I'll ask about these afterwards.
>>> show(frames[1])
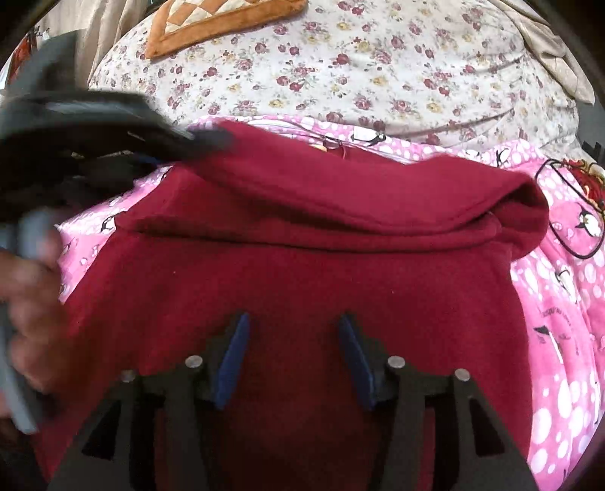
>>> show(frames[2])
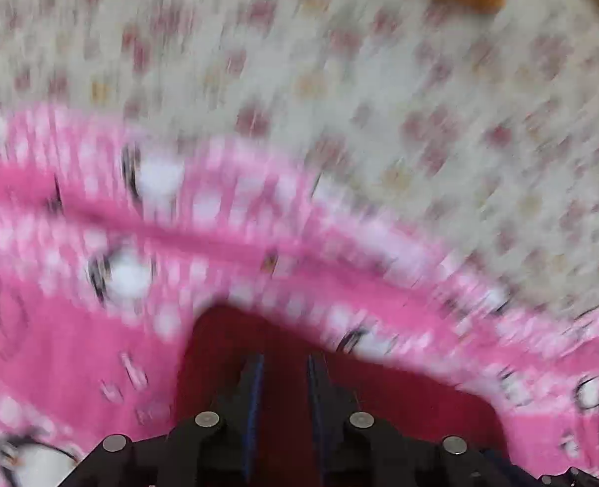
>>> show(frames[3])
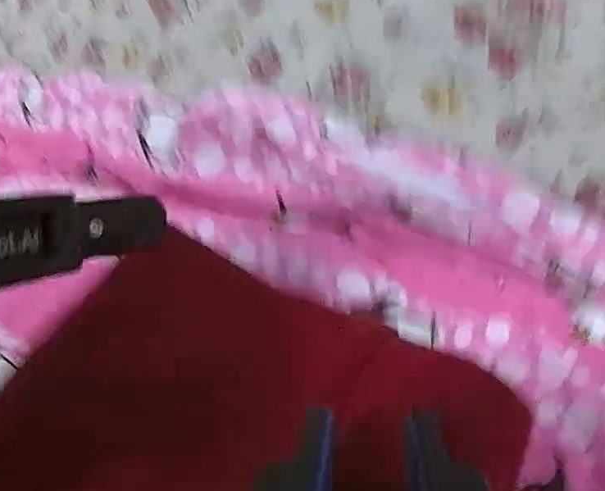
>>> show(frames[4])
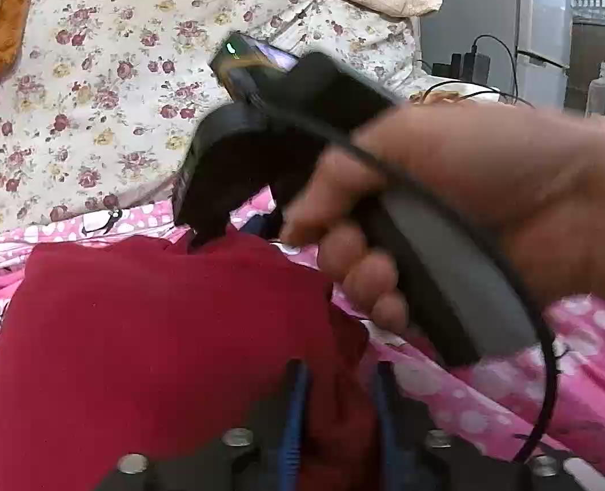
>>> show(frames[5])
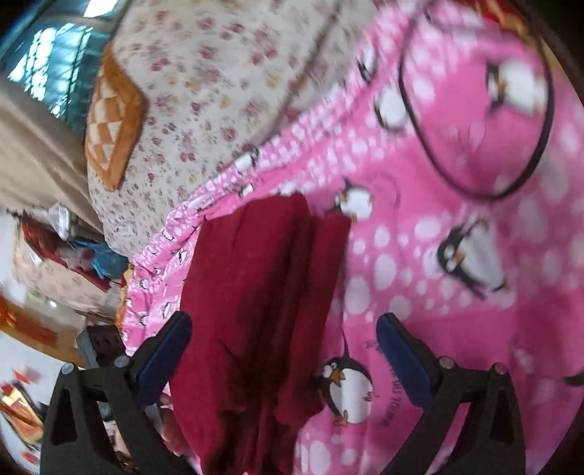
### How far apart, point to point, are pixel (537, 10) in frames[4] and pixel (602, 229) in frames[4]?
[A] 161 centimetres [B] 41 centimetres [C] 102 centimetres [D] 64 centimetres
C

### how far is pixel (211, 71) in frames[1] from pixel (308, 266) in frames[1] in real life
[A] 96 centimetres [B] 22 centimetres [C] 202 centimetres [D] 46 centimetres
D

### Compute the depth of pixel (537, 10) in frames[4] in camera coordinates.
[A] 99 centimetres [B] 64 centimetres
B

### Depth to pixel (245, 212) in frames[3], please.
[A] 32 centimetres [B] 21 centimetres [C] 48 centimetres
A

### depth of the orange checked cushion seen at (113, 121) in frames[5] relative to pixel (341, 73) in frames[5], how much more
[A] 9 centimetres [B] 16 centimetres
B

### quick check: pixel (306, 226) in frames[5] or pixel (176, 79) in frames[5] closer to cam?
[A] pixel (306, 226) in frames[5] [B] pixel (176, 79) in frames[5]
A

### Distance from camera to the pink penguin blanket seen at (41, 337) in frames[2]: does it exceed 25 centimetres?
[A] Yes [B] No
B

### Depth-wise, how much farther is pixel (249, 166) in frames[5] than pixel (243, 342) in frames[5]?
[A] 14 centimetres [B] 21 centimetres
B

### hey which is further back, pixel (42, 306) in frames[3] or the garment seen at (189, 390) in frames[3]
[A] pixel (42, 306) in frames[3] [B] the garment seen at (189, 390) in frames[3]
A

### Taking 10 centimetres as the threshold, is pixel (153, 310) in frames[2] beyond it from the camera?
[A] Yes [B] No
A

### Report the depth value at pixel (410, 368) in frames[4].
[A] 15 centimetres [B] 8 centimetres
A

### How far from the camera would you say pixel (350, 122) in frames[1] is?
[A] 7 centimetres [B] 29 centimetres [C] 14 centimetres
B

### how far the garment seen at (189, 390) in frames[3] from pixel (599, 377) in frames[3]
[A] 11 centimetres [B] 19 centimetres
B

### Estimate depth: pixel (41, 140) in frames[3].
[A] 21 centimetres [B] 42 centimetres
B

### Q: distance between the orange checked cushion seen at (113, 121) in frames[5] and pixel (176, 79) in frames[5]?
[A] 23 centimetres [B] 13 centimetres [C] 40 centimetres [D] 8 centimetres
A

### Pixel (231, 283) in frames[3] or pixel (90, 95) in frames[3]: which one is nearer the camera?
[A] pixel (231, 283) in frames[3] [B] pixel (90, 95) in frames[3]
A

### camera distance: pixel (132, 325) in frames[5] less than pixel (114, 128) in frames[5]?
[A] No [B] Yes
A

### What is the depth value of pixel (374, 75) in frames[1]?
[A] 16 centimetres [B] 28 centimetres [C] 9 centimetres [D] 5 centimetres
B

